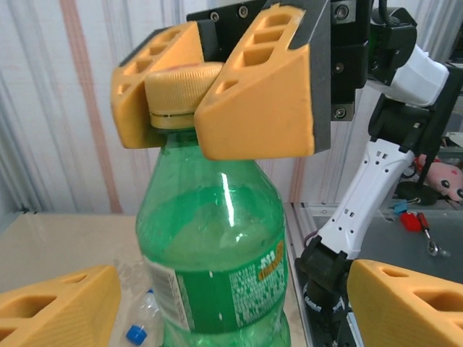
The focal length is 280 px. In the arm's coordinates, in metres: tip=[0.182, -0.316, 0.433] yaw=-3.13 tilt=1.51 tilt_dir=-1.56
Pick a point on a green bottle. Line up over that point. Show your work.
Green bottle: at (217, 267)
Where the gripper would land: (230, 297)
Gap right in the picture: about -0.005 m
Gap up in the picture: about 0.004 m
Picture right, in the arm's axes = (cos(yaw), sin(yaw)) = (cos(-3.13), sin(-3.13)) = (-1.000, -0.012)
Picture up, in the arm's axes = (-sin(yaw), cos(yaw)) = (0.012, -1.000)
Move = gap right * picture right + gap up * picture up = -0.005 * (-1.000, -0.012) + 0.004 * (0.012, -1.000) = (0.005, -0.004) m
Goal = tip + move = (0.182, -0.316) + (0.005, -0.004) = (0.187, -0.320) m
Length of the move = sqrt(0.005^2 + (-0.004)^2) = 0.006 m
Lined up to begin with (within 0.02 m)? 0.006 < 0.02, so yes
